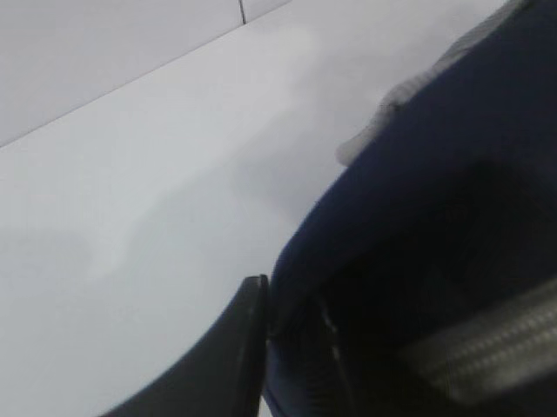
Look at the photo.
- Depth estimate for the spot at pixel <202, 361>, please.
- Somewhere near 8.3 cm.
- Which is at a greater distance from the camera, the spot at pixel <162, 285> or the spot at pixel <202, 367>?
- The spot at pixel <162, 285> is deeper.
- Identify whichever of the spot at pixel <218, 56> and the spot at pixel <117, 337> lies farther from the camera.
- The spot at pixel <218, 56>, by depth.
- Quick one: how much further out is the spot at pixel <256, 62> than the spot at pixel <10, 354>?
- The gap is 15.5 cm.
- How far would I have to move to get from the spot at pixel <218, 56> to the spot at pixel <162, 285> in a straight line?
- approx 27.1 cm
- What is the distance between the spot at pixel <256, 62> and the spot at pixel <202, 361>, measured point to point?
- 41.4 cm
